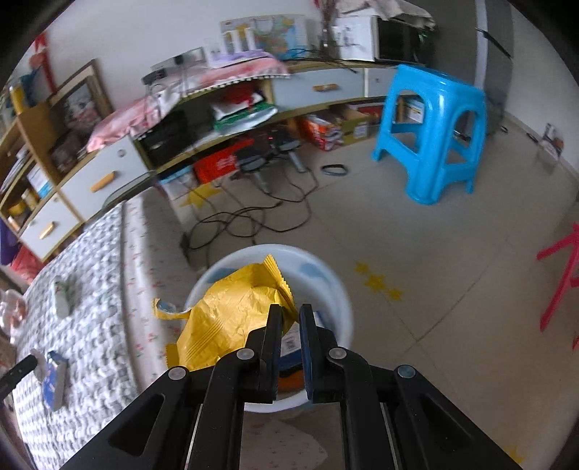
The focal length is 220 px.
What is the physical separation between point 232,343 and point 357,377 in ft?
0.278

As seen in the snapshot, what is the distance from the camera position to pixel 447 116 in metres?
0.449

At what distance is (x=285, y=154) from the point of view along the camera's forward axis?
32.92 inches

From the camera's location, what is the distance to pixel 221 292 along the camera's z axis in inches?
5.33

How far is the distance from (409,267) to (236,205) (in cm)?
62.0

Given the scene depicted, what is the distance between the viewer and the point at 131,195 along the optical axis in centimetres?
71.7

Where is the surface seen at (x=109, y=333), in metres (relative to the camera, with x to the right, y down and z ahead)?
(-0.248, 0.108, 0.215)

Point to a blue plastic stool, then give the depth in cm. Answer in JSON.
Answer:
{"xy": [430, 133], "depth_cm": 52.5}

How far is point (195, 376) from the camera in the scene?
68 mm

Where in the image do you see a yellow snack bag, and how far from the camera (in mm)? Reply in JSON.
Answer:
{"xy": [231, 311], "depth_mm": 130}

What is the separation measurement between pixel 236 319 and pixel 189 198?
2.851 feet

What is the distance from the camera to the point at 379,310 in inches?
20.14

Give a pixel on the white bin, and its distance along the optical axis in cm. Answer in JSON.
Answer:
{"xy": [333, 289], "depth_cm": 23.0}

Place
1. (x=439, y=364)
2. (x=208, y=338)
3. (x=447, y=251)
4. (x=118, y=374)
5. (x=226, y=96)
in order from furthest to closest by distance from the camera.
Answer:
1. (x=226, y=96)
2. (x=447, y=251)
3. (x=439, y=364)
4. (x=118, y=374)
5. (x=208, y=338)

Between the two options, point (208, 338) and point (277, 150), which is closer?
point (208, 338)

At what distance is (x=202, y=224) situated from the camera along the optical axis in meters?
0.762

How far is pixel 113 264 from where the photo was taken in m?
0.285

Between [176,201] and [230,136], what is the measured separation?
0.364 meters

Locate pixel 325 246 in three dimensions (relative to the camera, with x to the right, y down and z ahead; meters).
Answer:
(0.100, -0.024, 0.641)

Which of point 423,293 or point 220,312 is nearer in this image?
point 220,312
